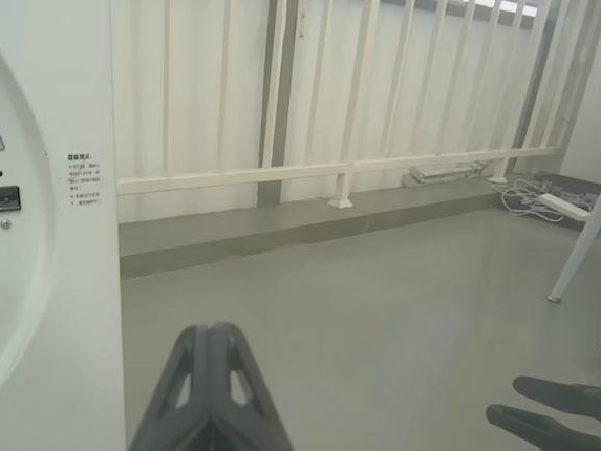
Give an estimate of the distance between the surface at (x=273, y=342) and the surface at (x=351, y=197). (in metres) 0.924 m.
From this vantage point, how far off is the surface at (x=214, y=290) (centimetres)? 132.0 cm.
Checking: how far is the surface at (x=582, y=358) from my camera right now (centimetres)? 118.3 cm.
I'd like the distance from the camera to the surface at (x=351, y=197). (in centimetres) 192.7 cm.
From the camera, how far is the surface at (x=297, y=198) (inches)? 74.5 in.
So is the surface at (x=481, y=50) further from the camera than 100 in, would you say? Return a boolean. False
